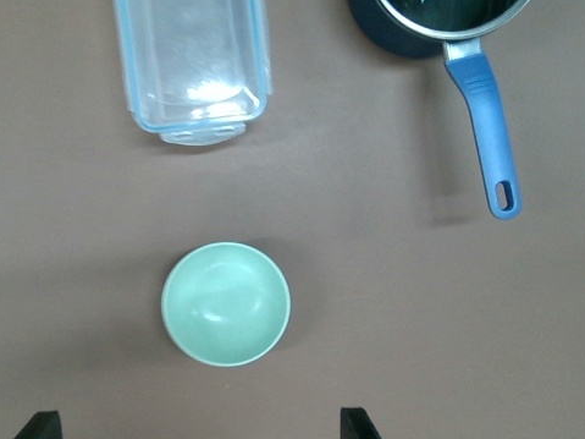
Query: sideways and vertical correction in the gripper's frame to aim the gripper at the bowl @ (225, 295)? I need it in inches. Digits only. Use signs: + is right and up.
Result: (0.2, -1.7)
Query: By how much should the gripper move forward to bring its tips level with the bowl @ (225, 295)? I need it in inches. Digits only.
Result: 15.0
